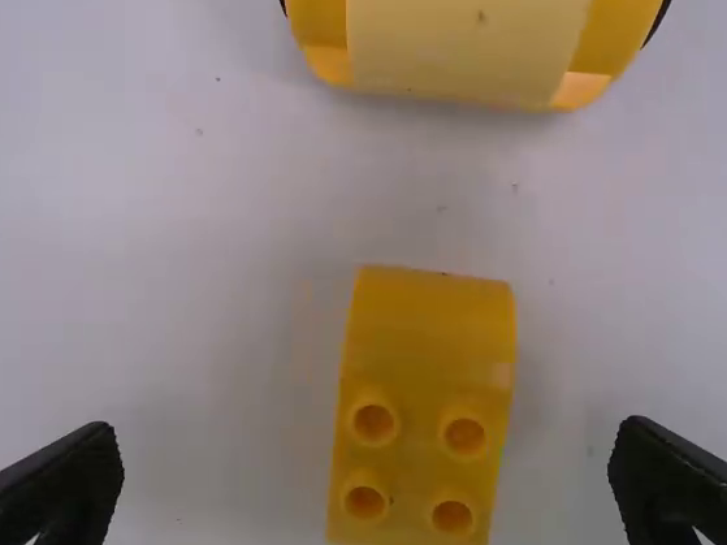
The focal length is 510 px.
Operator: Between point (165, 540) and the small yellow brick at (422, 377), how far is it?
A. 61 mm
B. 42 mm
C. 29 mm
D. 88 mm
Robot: D
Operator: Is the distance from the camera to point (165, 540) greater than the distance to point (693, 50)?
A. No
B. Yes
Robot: B
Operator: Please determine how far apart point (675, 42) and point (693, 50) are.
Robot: 4 mm
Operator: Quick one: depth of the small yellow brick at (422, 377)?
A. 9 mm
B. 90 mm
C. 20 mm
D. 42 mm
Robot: B
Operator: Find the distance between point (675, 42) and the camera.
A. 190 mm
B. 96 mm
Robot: B
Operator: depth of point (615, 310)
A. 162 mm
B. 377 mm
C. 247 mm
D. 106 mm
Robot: D
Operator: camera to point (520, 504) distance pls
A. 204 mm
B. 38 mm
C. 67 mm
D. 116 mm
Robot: D
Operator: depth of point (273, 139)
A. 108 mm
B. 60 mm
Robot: A
